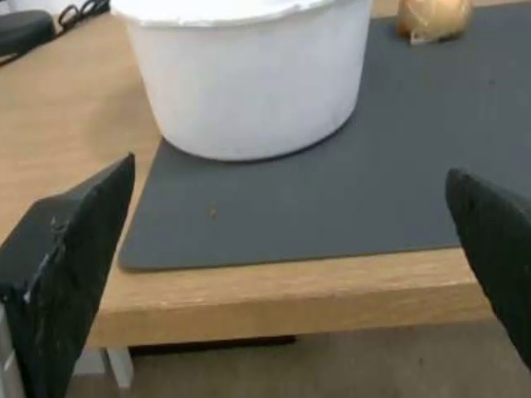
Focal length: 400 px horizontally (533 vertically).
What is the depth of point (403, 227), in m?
0.26
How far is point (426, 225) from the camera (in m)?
0.26
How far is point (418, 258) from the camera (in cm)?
24.5
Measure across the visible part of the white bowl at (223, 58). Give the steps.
Physical size ≈ 17.9 cm
Edges: (141, 73), (365, 35)
Apparent size = √((365 - 141)² + (73 - 35)²) = 227 px
